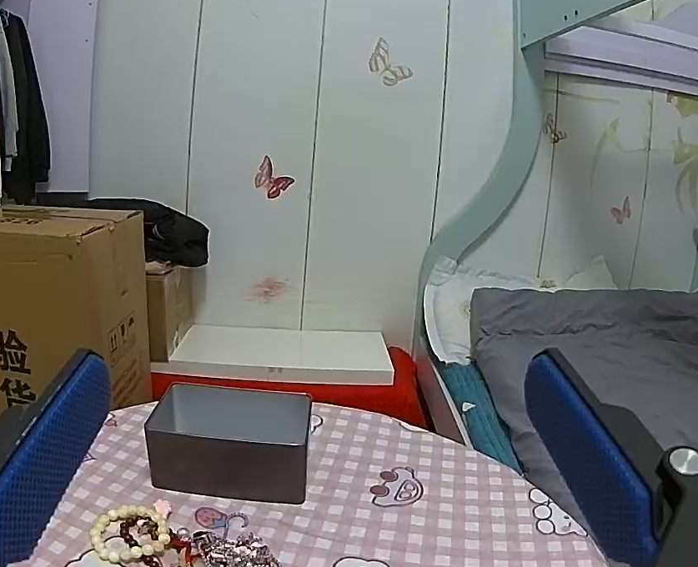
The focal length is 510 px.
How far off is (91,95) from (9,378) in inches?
38.16

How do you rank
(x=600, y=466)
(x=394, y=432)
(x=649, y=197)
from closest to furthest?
(x=600, y=466) < (x=394, y=432) < (x=649, y=197)

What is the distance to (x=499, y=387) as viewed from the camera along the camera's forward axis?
116.1cm

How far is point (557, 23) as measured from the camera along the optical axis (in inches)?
46.10

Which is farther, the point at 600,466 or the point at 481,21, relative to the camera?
the point at 481,21

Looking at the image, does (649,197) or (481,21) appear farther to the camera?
(649,197)

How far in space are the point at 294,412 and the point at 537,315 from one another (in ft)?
3.439

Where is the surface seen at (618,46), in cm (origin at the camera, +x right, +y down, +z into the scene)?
(94.0, -76.6, 145.5)

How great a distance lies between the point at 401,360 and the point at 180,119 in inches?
40.84

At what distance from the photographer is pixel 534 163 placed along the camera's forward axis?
1.593m

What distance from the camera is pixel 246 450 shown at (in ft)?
1.372

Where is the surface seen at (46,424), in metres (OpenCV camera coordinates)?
(-0.055, 0.028, 0.081)

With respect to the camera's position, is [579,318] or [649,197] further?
[649,197]

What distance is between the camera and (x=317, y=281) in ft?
5.485

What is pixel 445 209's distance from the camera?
5.339 feet

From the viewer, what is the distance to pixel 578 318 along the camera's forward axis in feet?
4.483

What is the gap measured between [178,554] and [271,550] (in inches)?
2.91

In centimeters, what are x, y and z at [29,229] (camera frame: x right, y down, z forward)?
(-64.1, -8.9, 89.6)

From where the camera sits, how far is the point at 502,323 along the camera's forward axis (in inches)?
53.94

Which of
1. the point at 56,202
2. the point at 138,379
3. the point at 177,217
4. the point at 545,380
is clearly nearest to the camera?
the point at 545,380

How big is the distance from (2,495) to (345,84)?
5.179ft

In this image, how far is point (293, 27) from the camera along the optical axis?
1.446 meters

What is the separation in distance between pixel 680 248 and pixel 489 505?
1723mm
